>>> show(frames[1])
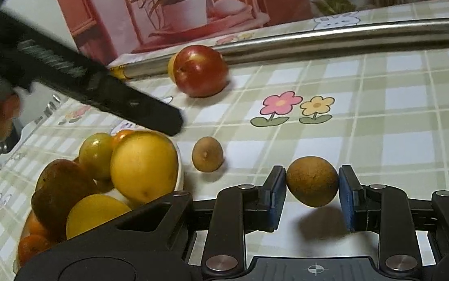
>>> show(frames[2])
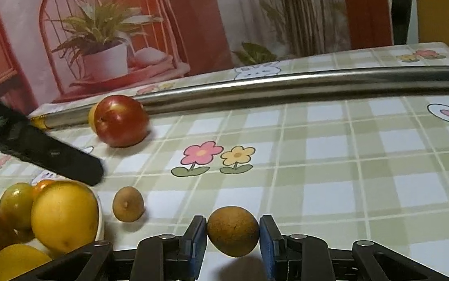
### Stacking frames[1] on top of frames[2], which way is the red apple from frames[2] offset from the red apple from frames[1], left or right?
Left

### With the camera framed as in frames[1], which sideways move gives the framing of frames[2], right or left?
Right

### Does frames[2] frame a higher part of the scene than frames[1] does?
Yes

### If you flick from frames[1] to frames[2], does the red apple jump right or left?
Left

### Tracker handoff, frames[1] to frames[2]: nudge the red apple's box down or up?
Down

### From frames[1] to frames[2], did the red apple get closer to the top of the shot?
No

